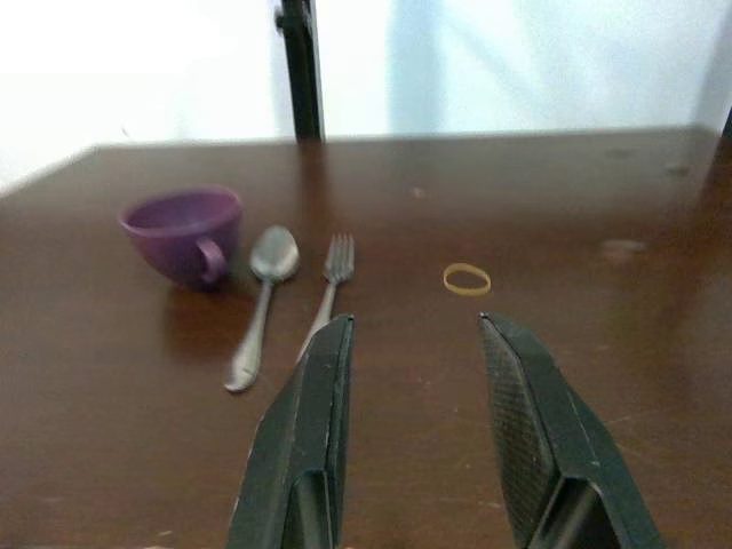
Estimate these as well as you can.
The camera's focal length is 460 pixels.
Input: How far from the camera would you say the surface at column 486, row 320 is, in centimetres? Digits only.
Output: 10.0
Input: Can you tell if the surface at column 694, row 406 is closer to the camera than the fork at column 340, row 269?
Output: yes
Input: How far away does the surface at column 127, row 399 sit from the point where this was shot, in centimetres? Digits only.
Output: 28.9
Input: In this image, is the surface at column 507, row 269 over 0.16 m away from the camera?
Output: yes
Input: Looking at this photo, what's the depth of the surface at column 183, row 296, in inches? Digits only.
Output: 14.9
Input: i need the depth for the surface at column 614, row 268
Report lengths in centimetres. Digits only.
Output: 38.9
